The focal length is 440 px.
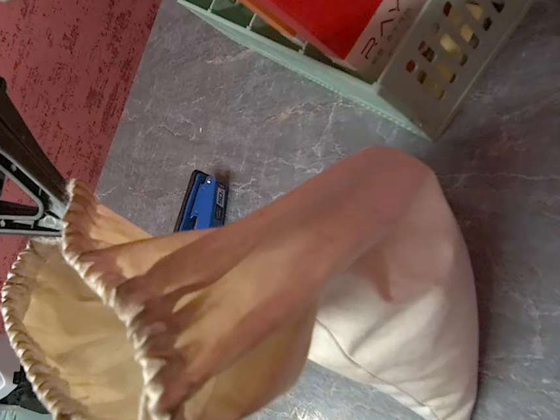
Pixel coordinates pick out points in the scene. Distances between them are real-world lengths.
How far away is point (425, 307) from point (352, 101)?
0.236 m

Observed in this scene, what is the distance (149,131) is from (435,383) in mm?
536

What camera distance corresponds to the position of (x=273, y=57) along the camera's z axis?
0.486m

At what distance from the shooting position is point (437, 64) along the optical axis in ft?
1.097

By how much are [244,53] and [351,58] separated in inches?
10.54

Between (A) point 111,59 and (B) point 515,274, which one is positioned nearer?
(B) point 515,274

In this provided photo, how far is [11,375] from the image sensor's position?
1.474ft

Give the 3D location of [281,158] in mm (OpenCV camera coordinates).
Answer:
(-3, -49, 473)

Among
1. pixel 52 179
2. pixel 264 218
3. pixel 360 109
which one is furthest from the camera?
pixel 360 109

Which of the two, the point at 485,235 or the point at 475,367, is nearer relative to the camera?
the point at 475,367

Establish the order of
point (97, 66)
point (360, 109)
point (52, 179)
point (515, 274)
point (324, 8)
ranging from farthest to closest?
1. point (97, 66)
2. point (360, 109)
3. point (515, 274)
4. point (324, 8)
5. point (52, 179)

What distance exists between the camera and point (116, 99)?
80.0cm

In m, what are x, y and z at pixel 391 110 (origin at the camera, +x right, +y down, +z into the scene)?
(0.074, -0.065, 0.342)

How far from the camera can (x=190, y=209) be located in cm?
50.2

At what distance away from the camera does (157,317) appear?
0.348 feet

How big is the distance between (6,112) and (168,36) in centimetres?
56.5

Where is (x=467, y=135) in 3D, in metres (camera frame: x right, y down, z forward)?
(0.129, -0.049, 0.360)

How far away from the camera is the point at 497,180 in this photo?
340 millimetres

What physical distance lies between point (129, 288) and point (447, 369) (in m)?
0.225

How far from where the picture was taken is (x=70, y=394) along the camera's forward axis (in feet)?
0.422

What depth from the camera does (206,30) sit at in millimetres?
632

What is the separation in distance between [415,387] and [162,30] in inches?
25.21

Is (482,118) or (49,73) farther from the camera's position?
(49,73)
